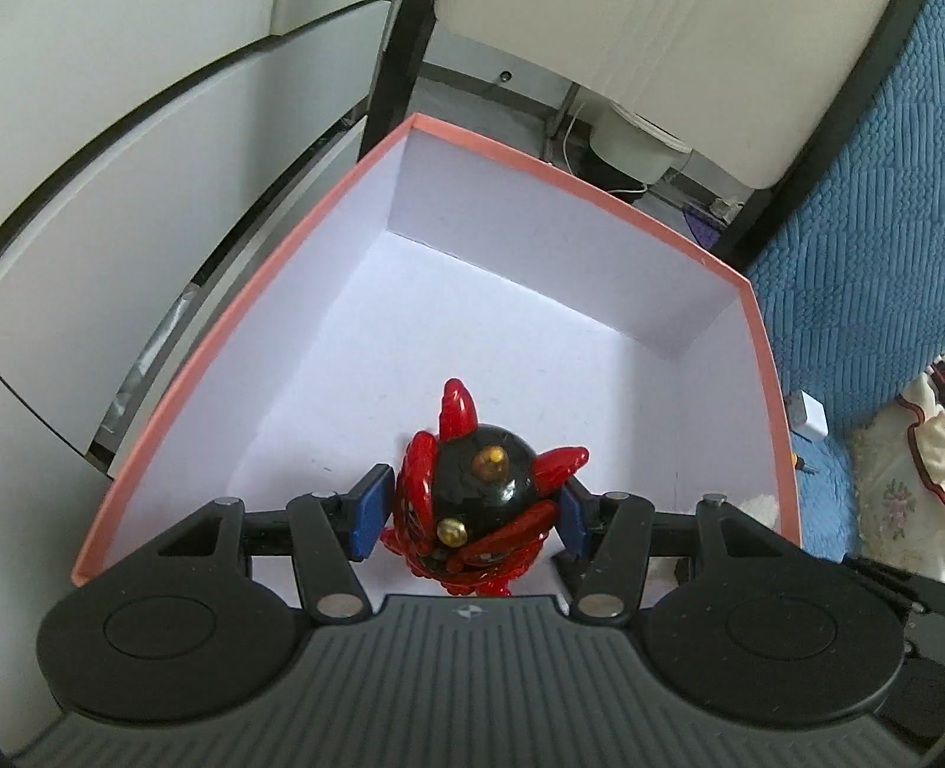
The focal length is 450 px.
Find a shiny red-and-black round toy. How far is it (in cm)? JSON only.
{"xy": [473, 510], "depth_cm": 12.9}
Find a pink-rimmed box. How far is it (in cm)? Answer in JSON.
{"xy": [454, 254], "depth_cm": 37.8}
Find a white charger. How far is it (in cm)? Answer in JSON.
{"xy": [805, 412], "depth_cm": 42.2}
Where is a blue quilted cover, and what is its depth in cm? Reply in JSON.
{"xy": [851, 278], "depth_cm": 31.1}
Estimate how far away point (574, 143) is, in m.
1.390
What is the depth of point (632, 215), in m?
0.311
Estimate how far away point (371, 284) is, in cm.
33.9
